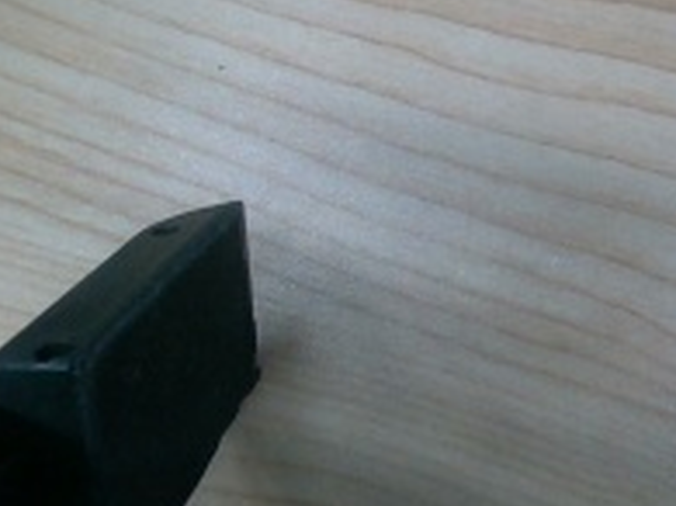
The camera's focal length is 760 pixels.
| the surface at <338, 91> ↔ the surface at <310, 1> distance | 0.02 meters |
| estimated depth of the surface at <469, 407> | 0.10 meters |
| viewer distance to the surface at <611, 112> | 0.11 meters |
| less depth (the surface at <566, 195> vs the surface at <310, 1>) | The surface at <566, 195> |
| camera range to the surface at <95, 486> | 0.07 meters |
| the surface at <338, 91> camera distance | 0.12 meters |
